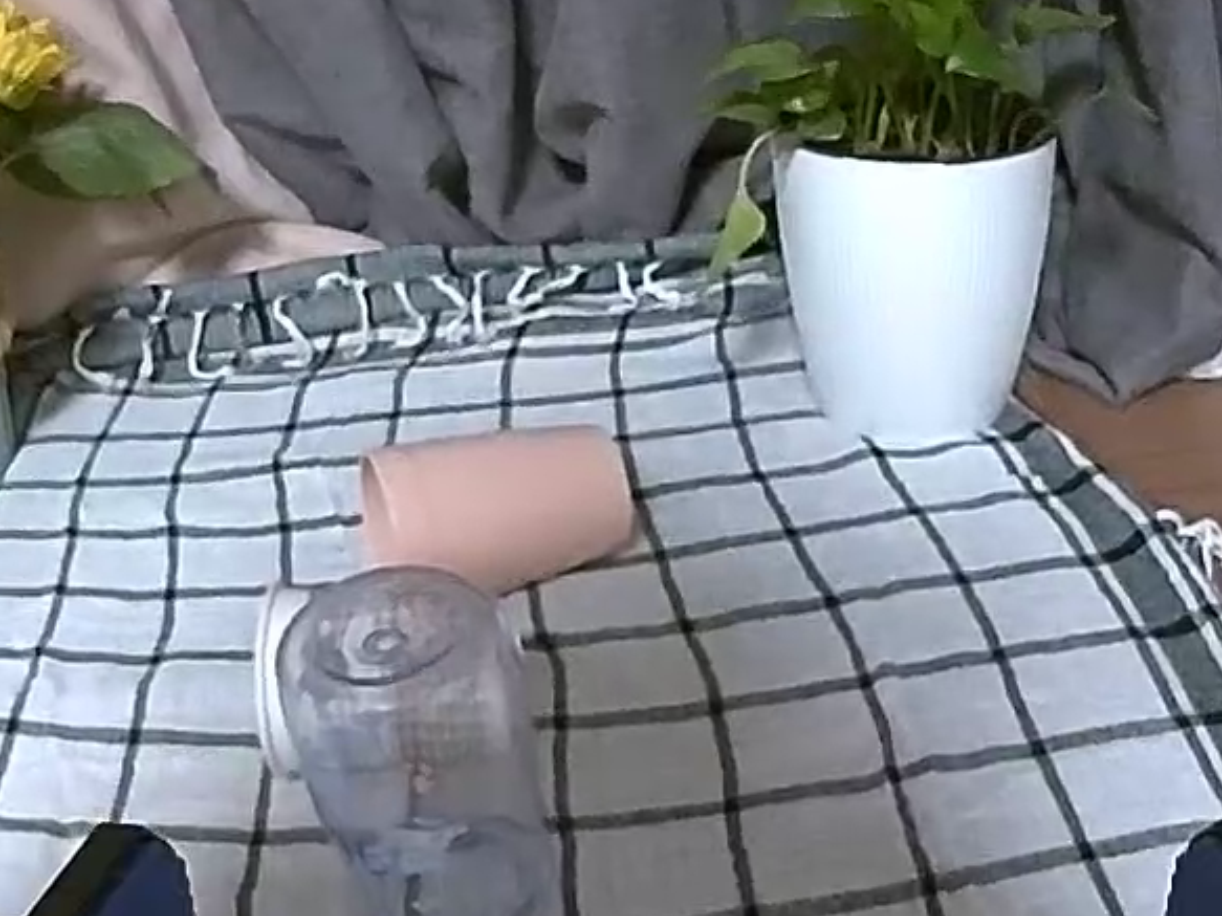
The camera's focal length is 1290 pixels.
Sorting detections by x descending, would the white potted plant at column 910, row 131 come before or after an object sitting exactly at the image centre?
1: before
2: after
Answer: 1
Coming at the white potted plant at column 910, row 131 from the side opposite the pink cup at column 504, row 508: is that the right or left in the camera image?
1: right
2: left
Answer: 1
